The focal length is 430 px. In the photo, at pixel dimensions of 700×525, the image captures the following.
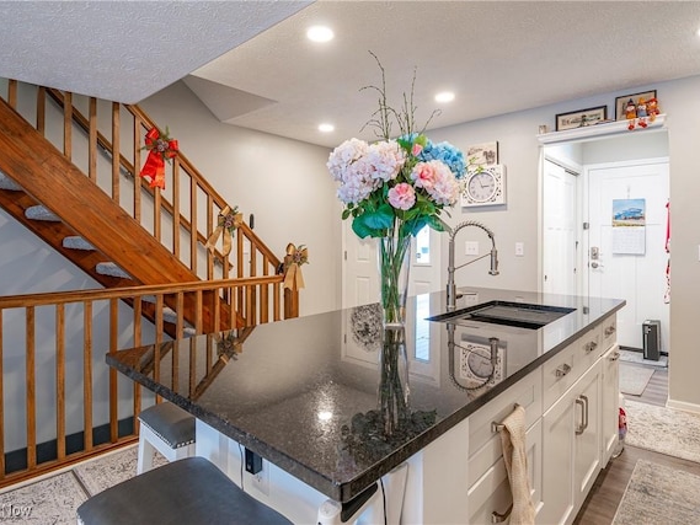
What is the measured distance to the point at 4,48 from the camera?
2.01 m

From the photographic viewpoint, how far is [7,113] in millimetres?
2201

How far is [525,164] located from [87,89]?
332 cm

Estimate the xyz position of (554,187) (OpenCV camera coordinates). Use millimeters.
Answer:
(2020, -742, 4198)

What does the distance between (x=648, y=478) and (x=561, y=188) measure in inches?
117

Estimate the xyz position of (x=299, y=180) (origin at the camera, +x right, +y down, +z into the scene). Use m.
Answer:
(-0.56, -0.93, 4.82)

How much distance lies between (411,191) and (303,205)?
3747 mm

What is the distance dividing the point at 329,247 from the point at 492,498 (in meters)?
4.25

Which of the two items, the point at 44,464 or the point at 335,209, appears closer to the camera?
the point at 44,464

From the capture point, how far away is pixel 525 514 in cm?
104

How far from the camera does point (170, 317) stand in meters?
3.07

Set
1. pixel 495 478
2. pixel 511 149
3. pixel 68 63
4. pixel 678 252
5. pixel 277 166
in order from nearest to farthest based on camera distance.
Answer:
pixel 495 478 < pixel 68 63 < pixel 678 252 < pixel 511 149 < pixel 277 166

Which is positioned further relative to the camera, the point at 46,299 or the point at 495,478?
the point at 46,299

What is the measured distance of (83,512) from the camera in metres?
0.90

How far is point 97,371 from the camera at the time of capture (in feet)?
10.5

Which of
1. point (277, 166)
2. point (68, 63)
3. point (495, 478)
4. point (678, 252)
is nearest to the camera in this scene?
point (495, 478)

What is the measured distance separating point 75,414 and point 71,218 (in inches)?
65.3

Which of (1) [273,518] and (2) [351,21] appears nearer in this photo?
(1) [273,518]

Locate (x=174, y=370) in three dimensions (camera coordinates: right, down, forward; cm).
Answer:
(-44, 27, 109)

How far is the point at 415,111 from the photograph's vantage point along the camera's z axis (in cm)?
366

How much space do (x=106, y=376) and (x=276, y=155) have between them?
261cm

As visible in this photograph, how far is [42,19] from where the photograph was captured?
177cm

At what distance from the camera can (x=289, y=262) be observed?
348 centimetres
